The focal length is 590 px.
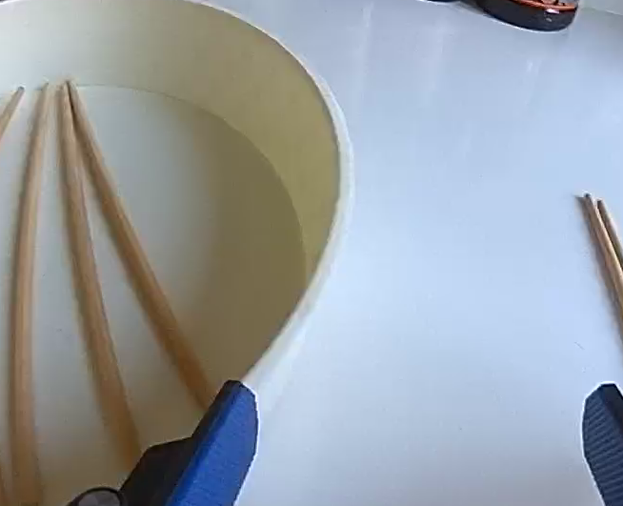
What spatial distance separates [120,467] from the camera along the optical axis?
0.569 ft

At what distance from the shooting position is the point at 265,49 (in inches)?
9.84

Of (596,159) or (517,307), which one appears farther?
(596,159)

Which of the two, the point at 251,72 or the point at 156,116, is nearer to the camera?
the point at 251,72

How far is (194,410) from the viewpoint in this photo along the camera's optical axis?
0.626 ft

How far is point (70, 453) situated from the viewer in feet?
0.57

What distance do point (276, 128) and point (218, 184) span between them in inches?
1.45

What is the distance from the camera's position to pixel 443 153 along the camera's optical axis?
331 mm

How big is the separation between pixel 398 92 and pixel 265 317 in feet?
0.70

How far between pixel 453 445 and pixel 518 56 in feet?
1.09

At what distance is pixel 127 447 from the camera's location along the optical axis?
178mm

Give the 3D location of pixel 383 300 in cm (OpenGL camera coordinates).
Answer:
(3.2, -2.1, -25.7)

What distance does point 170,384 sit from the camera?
0.20 metres

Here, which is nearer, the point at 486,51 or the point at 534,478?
the point at 534,478

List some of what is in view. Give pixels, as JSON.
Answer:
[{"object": "wide white basin", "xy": [328, 175]}]

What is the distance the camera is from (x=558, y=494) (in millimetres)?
197

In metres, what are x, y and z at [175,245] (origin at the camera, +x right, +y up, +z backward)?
(-0.057, 0.003, -0.240)

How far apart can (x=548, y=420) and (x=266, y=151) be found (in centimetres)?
17.6
